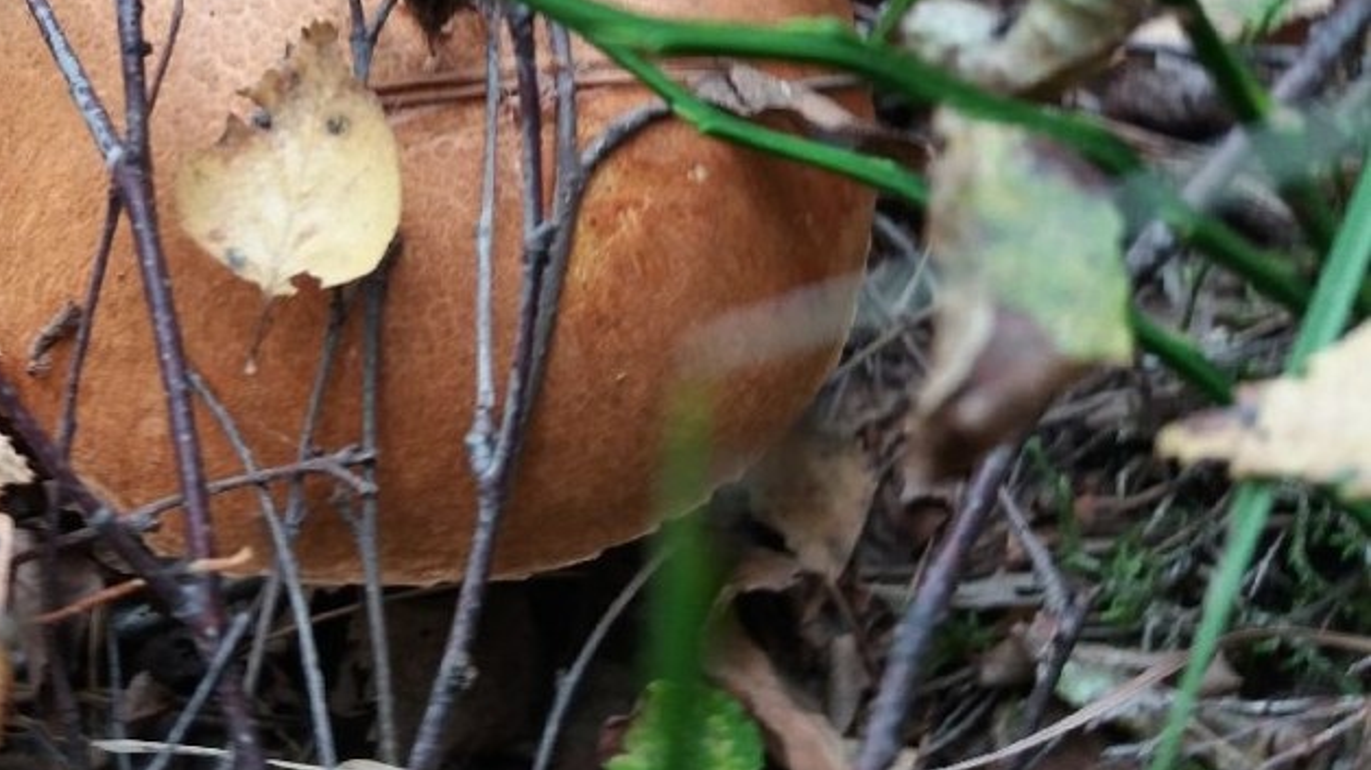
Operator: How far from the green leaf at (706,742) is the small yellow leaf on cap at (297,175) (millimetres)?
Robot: 87
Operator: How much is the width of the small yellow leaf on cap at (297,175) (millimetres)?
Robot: 24
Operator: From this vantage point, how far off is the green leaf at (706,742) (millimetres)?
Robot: 290
